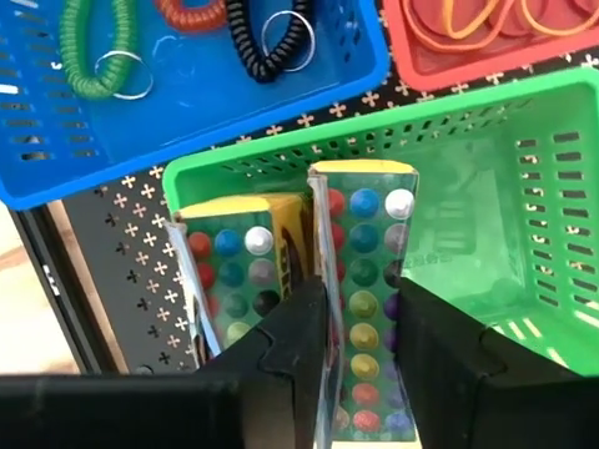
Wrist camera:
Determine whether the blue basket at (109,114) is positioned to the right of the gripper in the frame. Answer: No.
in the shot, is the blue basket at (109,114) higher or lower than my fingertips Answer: Higher.
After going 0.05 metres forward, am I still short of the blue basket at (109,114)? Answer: Yes.
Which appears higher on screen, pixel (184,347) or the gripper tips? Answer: The gripper tips.
